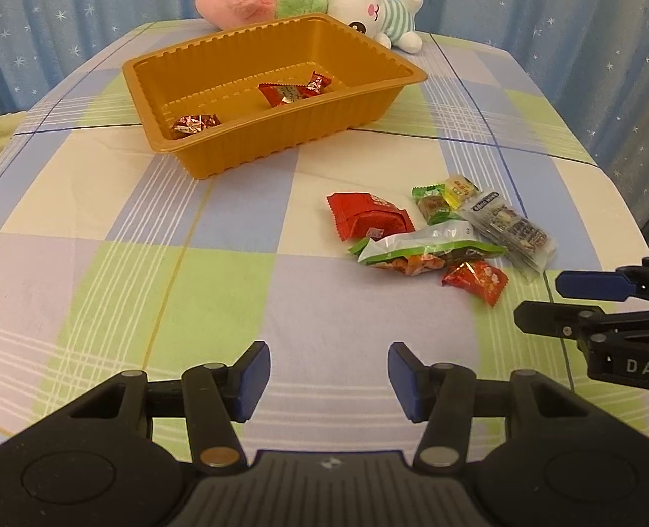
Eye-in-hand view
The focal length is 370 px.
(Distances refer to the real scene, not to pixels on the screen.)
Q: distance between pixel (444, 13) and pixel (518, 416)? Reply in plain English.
Around 32.7 in.
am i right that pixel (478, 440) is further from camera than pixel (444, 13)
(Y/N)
N
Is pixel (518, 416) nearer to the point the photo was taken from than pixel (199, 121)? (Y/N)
Y
